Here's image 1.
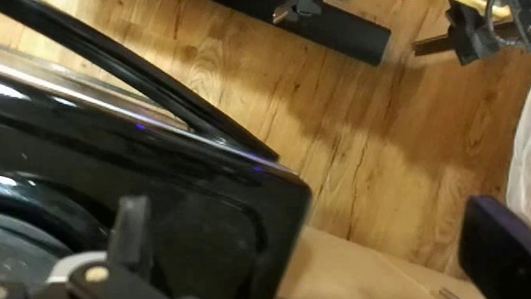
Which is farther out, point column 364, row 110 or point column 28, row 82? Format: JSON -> {"estimate": "point column 364, row 110"}
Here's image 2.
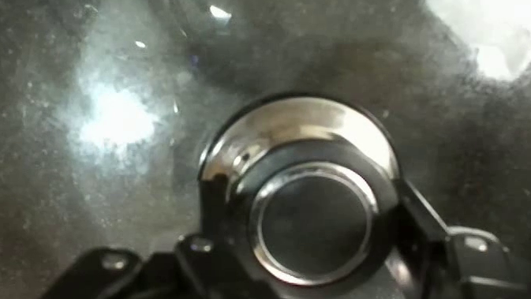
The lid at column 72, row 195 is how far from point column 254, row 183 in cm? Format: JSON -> {"estimate_cm": 10}
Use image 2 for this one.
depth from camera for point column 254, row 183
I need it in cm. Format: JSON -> {"estimate_cm": 16}
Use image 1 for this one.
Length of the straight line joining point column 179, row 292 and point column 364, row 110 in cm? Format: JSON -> {"estimate_cm": 97}
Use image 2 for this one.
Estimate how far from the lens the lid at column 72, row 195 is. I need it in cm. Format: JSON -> {"estimate_cm": 22}
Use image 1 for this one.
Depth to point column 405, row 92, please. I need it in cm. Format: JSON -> {"estimate_cm": 129}
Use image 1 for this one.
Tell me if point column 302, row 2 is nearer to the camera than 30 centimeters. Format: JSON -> {"estimate": false}
